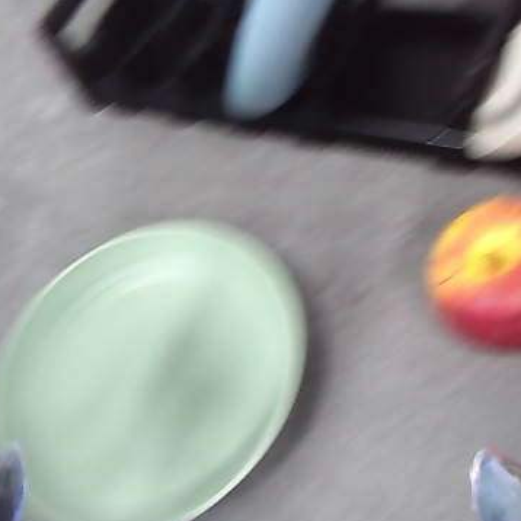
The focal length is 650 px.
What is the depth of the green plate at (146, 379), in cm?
41.9
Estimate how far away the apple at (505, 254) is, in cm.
31.9
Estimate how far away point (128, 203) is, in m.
0.493
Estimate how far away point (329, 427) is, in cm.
37.0
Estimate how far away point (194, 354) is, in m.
0.417
